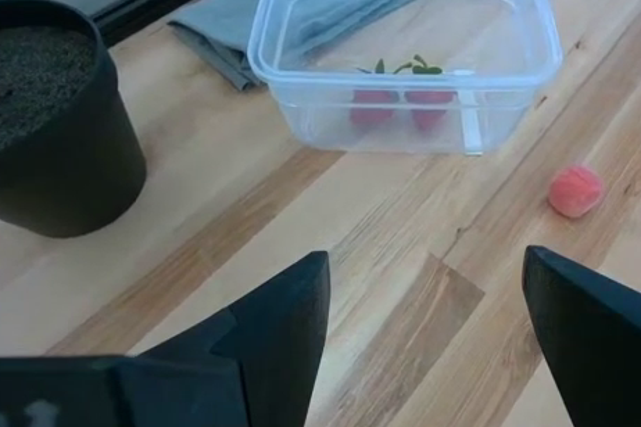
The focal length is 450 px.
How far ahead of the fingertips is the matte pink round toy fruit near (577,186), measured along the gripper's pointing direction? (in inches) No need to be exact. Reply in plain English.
Measured along the approach axis, the fingertips are short of the matte pink round toy fruit near (577,186) by 7 inches.

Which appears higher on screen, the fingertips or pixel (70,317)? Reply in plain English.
In the image, the fingertips appear higher than pixel (70,317).

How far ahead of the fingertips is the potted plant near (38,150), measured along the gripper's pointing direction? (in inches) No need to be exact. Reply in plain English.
Measured along the approach axis, the fingertips are short of the potted plant near (38,150) by 4 inches.

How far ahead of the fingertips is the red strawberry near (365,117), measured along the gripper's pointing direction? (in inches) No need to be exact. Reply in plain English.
Measured along the approach axis, the fingertips are short of the red strawberry near (365,117) by 7 inches.

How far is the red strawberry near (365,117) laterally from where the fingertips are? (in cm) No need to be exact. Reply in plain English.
The left-right offset of the red strawberry near (365,117) with respect to the end effector is 2 centimeters left.

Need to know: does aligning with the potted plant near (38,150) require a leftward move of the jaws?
Yes.

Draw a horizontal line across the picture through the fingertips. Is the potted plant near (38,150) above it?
Yes.

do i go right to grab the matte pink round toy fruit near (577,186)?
Yes.

